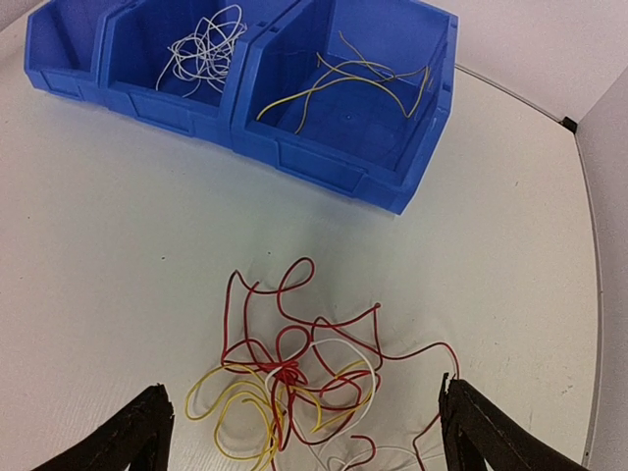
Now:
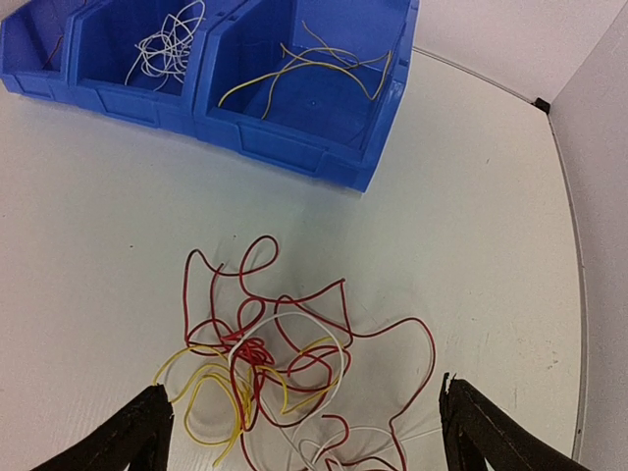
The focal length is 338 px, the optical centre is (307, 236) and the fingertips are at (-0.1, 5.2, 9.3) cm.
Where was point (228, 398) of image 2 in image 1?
[259, 415]
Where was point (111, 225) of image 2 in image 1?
[141, 233]
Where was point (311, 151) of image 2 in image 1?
[350, 172]
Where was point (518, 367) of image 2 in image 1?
[535, 391]
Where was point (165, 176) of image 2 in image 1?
[198, 186]
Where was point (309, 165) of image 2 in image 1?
[347, 185]
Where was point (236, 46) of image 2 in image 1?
[276, 56]
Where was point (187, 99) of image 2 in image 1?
[226, 111]
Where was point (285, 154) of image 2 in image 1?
[323, 173]
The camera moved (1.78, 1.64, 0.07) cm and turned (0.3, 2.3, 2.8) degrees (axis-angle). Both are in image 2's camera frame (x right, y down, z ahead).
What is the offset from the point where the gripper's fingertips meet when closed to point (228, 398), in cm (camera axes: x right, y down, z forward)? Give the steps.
Match in image 1: (259, 415)
Lens distortion: too large to triangulate
Estimated depth ≈ 20.8 cm
Right of the camera ≈ -5.4 cm
Down from the camera ≈ 11.0 cm
Offset = (right, down, depth) - fingertips = (-5.4, 11.0, 20.8) - (-0.1, 5.2, 9.3) = (-5.3, 5.8, 11.5) cm
Between the fingers? no
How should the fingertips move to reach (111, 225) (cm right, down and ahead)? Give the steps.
Match in image 1: (141, 233)
Lens distortion: too large to triangulate
Estimated depth ≈ 25.3 cm
Right of the camera ≈ -16.6 cm
Down from the camera ≈ -0.9 cm
Offset = (right, down, depth) - fingertips = (-16.6, -0.9, 25.3) - (-0.1, 5.2, 9.3) = (-16.5, -6.1, 16.0) cm
Between the fingers? no
